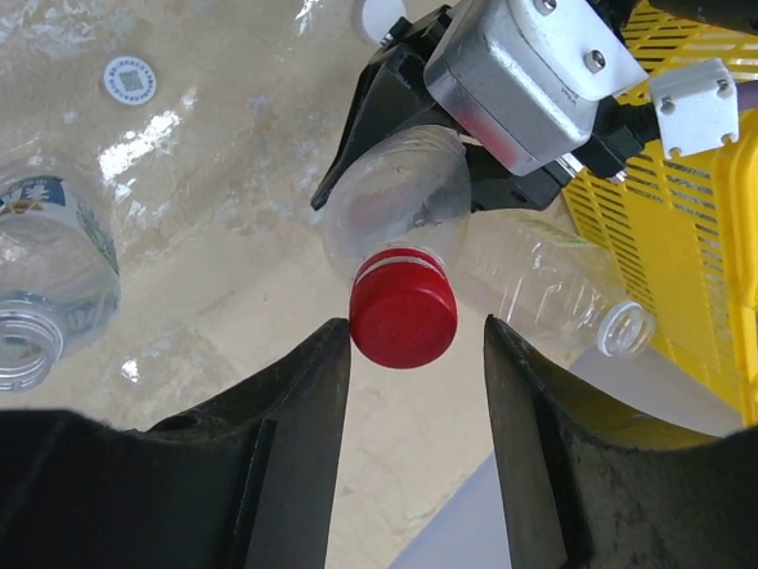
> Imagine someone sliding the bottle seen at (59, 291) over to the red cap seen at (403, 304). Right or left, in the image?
right
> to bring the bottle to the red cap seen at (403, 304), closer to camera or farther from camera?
closer
